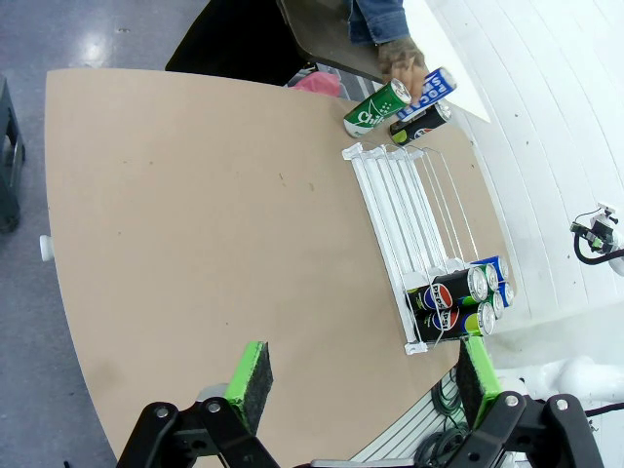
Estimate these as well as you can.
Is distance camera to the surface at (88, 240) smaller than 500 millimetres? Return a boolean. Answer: True
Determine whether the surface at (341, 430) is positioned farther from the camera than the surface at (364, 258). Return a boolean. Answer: False
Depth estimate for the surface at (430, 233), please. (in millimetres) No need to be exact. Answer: The surface at (430, 233) sits about 725 millimetres away.
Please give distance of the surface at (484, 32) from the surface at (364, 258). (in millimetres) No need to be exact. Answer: That's roughly 1908 millimetres.
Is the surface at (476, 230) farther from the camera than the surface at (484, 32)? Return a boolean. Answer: False
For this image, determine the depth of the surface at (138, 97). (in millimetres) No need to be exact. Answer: I'd estimate 389 millimetres.
